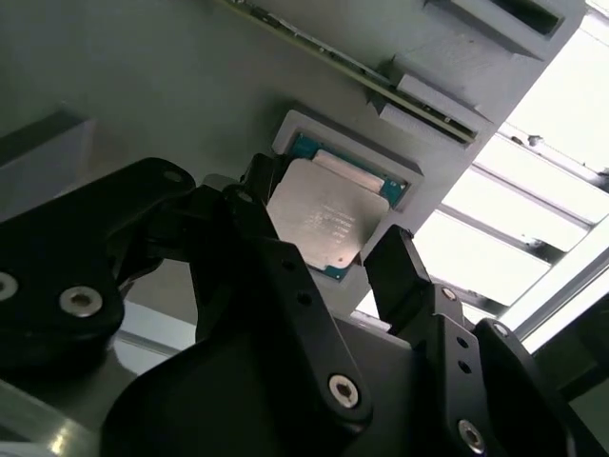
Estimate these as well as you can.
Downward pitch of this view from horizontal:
55 deg
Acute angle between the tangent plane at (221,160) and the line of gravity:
90 deg
